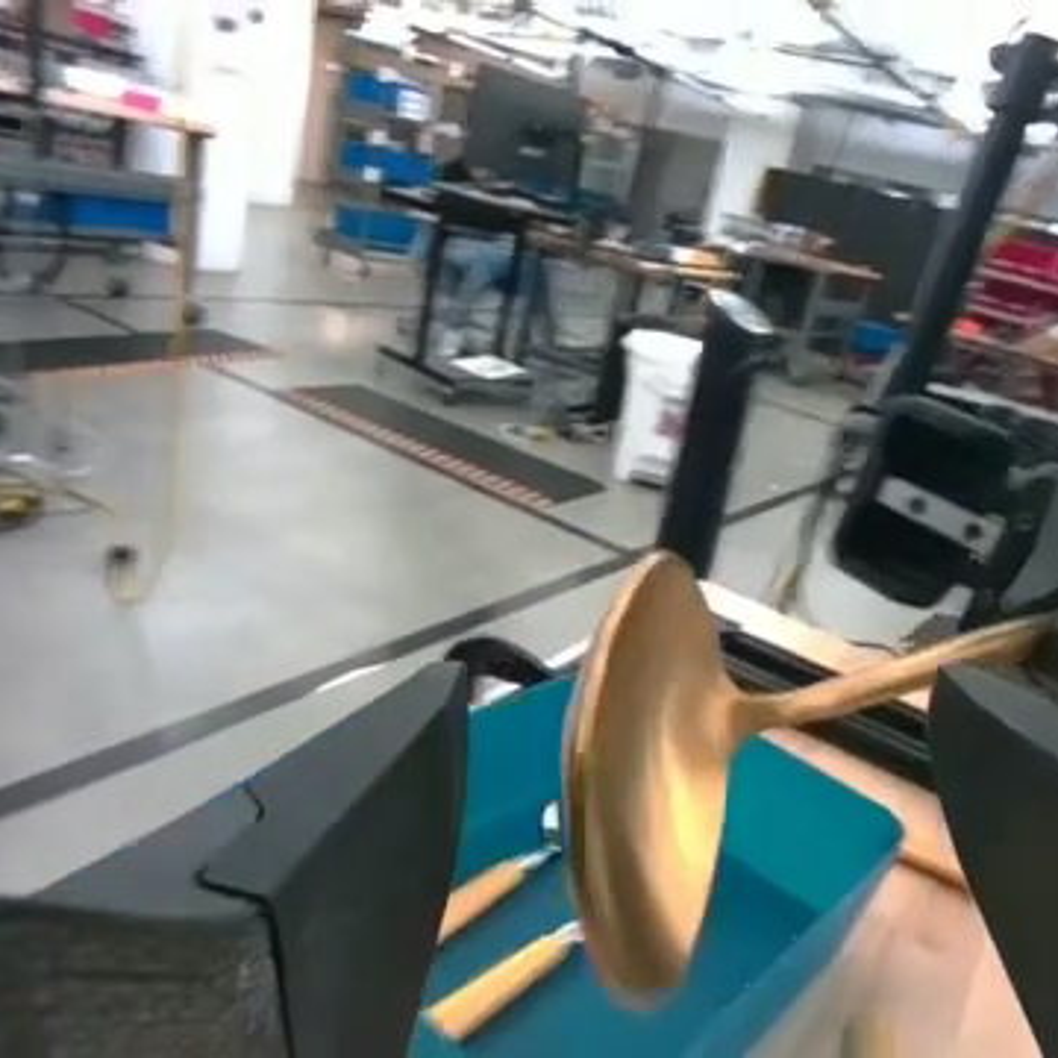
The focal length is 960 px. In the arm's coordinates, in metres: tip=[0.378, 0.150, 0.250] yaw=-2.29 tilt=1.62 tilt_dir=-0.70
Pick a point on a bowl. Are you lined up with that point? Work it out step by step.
Bowl: at (653, 771)
Going straight down, the gripper lands at: (679, 788)
Gap right in the picture ≈ -0.003 m
Gap up in the picture ≈ 0.000 m
Picture right, in the arm's axes = (cos(yaw), sin(yaw)) = (cos(-2.29), sin(-2.29)) = (-0.659, -0.752)
Picture up, in the arm's axes = (-sin(yaw), cos(yaw)) = (0.752, -0.659)
Move = gap right * picture right + gap up * picture up = -0.003 * (-0.659, -0.752) + 0.000 * (0.752, -0.659) = (0.002, 0.002) m
New position = tip + move = (0.378, 0.150) + (0.002, 0.002) = (0.380, 0.152) m
Distance to move = sqrt(0.002^2 + 0.002^2) = 0.003 m
Lined up (within 0.02 m)? 0.003 < 0.02, so yes
